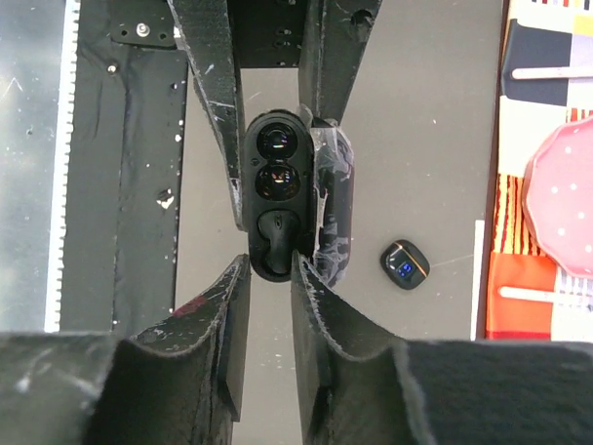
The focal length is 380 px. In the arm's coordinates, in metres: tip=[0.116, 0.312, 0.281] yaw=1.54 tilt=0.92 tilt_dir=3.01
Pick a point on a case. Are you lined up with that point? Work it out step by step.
Case: at (262, 123)
Spot straight below the gripper: (271, 265)
Error right in the image ~ -0.006 m
Error up in the image ~ 0.052 m
Image right, in the arm's axes = (cos(yaw), sin(yaw)) = (cos(1.54), sin(1.54)) = (0.031, 1.000)
Image up, in the arm's axes = (-sin(yaw), cos(yaw)) = (-1.000, 0.031)
Move = error right * image right + error up * image up = -0.006 * (0.031, 1.000) + 0.052 * (-1.000, 0.031) = (-0.052, -0.004) m
Target = tip + move = (0.116, 0.312) + (-0.052, -0.004) = (0.064, 0.308) m
Distance to move = sqrt((-0.052)**2 + (-0.004)**2) = 0.052 m
Lined up (within 0.02 m)? 0.052 >= 0.02, so no
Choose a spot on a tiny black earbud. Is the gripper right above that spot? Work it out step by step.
Tiny black earbud: at (279, 234)
Spot straight below the gripper: (271, 265)
Error right in the image ~ 0.003 m
Error up in the image ~ 0.012 m
Image right, in the arm's axes = (cos(yaw), sin(yaw)) = (cos(1.54), sin(1.54)) = (0.031, 1.000)
Image up, in the arm's axes = (-sin(yaw), cos(yaw)) = (-1.000, 0.031)
Move = error right * image right + error up * image up = 0.003 * (0.031, 1.000) + 0.012 * (-1.000, 0.031) = (-0.012, 0.003) m
Target = tip + move = (0.116, 0.312) + (-0.012, 0.003) = (0.104, 0.315) m
Distance to move = sqrt((-0.012)**2 + 0.003**2) = 0.012 m
Lined up (within 0.02 m)? 0.012 < 0.02, so yes
